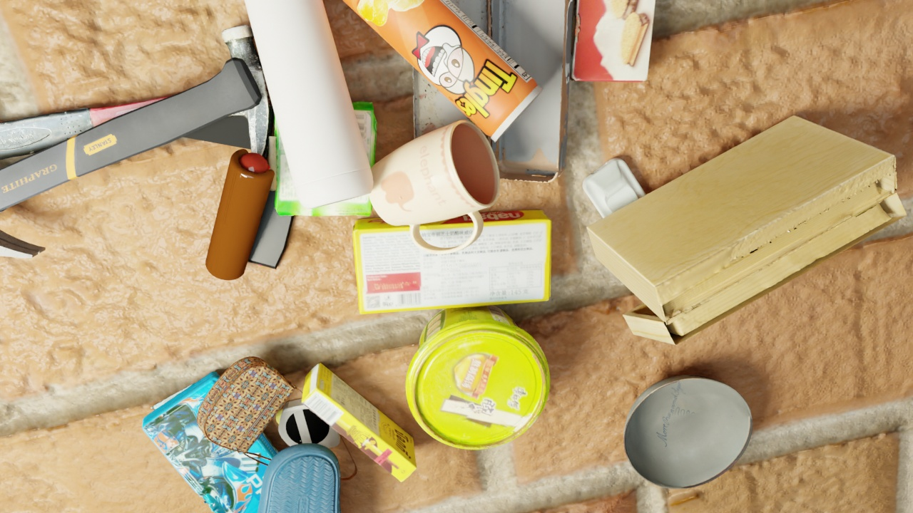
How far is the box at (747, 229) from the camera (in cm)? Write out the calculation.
Edge pixels: (624, 317), (896, 170)
Physical size ≈ 30.0 cm
Apparent size = sqrt((896 - 624)^2 + (317 - 170)^2) = 309 px
Focal length ≈ 650 px
Distance from the camera = focal length * physical size / apparent size = 650 * 30.0 / 309 = 63.1 cm
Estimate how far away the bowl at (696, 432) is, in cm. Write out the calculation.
Edge pixels: (624, 432), (751, 432)
Physical size ≈ 14.9 cm
Apparent size = 751 - 624 = 127 px
Distance from the camera = focal length * physical size / apparent size = 650 * 14.9 / 127 = 76.3 cm
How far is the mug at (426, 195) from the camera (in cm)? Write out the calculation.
Edge pixels: (447, 124), (447, 253)
Physical size ≈ 11.9 cm
Apparent size = 253 - 124 = 129 px
Distance from the camera = focal length * physical size / apparent size = 650 * 11.9 / 129 = 60.0 cm
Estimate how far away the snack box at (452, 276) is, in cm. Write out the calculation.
Edge pixels: (354, 267), (551, 255)
Physical size ≈ 20.4 cm
Apparent size = sqrt((551 - 354)^2 + (267 - 255)^2) = 197 px
Distance from the camera = focal length * physical size / apparent size = 650 * 20.4 / 197 = 67.3 cm
